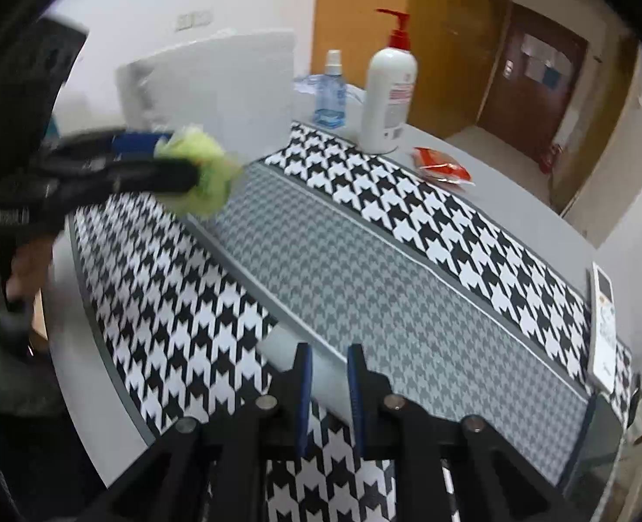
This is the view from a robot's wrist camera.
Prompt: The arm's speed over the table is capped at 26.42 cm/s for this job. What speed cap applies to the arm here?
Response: 26.42 cm/s

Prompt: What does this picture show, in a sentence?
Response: Dark robotic grippers work over a table covered with a patterned cloth, with bottles and a red packet near the far edge.

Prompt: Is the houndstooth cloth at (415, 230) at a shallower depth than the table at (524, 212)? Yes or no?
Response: Yes.

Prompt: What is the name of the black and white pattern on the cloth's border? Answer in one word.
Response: Houndstooth

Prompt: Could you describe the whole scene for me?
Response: A table with a black, white and grey patterned cloth fills most of the view, with dark gripper jaws at the bottom and another dark arm at the left holding something yellow-green. Along the far side are a translucent white bag-like item, a clear bluish bottle, a white pump bottle and a small red packet, and a white remote-like device lies at the right. Behind the table, an opening leads towards a dark reddish-brown door.

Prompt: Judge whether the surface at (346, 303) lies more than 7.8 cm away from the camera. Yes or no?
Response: Yes.

